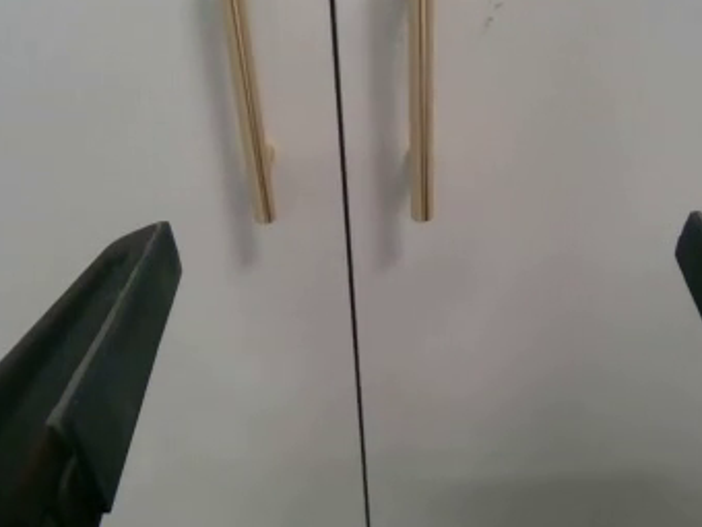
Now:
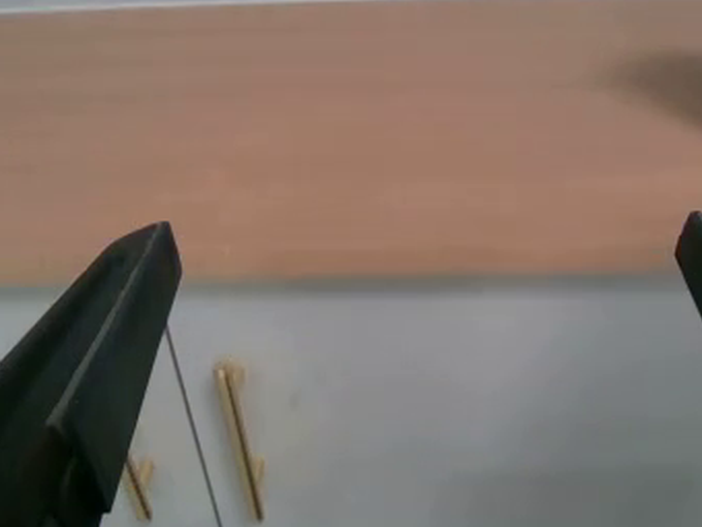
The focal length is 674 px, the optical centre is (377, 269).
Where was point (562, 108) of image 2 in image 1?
out of view
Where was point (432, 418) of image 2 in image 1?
[699, 28]
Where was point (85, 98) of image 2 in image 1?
out of view
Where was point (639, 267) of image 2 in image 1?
out of view
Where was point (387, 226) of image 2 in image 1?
out of view
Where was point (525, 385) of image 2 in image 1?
out of view
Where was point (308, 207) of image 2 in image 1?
out of view
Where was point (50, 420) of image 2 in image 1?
on the gripper
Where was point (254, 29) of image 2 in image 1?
out of view
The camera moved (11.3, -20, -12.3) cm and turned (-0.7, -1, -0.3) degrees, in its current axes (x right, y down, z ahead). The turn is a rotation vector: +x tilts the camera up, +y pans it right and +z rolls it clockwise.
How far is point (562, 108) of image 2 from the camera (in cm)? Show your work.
Match in image 1: out of view, so can't triangulate
Depth ≈ 47.2 cm
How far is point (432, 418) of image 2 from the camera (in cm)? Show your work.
Match in image 1: (699, 28)
Lens distortion: small
Corrected for the turn = (699, 28) rotated by (0.7, 1, 0.3) degrees = (716, 18)
Shift in y = 18 - 418 = -400 px
Pixels from centre = 18 - 269 = -251 px
Depth = (focal length · move down - pixels from centre · move ahead) / shift = (674 · (-20) - (-251) · (-12.3)) / (-400) = (-13480 - 3087.3) / (-400) = -16567.3 / (-400) = 41.4 cm
